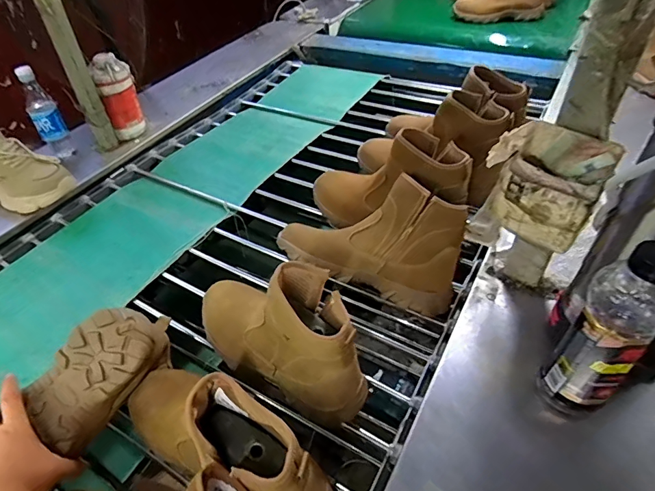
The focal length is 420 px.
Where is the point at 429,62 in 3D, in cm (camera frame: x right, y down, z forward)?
(30.8, -56.2, 133.0)

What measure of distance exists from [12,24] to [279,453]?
2.344m

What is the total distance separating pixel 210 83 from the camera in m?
1.255

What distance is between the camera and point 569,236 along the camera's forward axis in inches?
20.27

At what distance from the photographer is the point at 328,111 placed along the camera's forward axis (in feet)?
3.915

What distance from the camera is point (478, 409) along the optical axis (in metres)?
0.524

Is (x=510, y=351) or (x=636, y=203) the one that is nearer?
(x=636, y=203)

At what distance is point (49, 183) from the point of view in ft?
2.599

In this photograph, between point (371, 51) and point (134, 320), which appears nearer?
point (134, 320)

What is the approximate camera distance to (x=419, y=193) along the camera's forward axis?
0.633 meters

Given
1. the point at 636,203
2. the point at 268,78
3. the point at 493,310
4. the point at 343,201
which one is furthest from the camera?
the point at 268,78

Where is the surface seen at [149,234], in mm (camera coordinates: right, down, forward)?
(-353, -23, 807)

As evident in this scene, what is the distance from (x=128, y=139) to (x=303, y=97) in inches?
21.50

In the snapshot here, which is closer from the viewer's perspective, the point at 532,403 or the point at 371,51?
the point at 532,403

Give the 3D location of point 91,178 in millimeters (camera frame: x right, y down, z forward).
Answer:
(-569, -161, 969)

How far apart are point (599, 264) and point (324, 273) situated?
0.296m

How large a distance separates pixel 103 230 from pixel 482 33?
1.419 metres

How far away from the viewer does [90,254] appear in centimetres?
76.2

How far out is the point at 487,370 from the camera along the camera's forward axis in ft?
1.849

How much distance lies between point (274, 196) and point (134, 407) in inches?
20.04

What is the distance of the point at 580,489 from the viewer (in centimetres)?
46.5

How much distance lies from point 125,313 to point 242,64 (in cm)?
106.4

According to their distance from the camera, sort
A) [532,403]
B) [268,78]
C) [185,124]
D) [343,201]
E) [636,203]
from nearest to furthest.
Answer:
1. [636,203]
2. [532,403]
3. [343,201]
4. [185,124]
5. [268,78]
